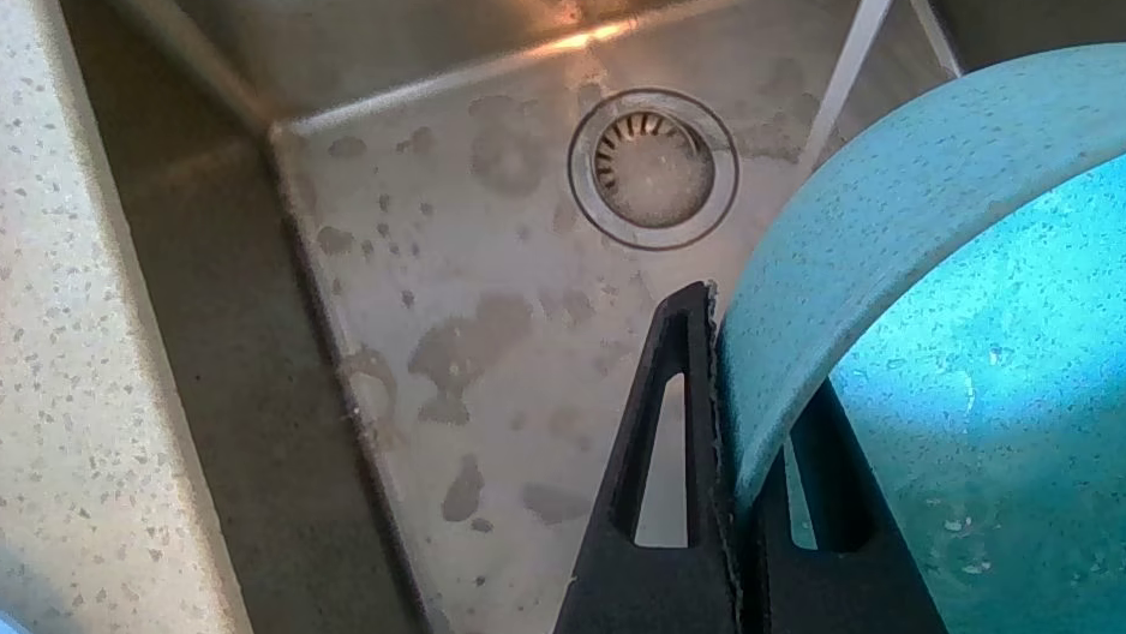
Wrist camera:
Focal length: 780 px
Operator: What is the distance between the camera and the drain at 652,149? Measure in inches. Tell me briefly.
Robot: It's 21.3 inches away.
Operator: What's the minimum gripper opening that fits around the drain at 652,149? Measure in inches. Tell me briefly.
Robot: Approximately 4.5 inches.
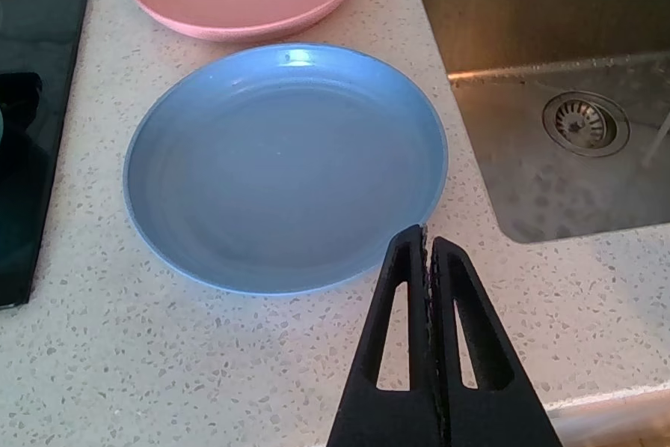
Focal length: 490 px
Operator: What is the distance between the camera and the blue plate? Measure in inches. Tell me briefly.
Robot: It's 12.7 inches away.
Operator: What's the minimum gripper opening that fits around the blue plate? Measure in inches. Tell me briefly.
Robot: Approximately 7.5 inches.
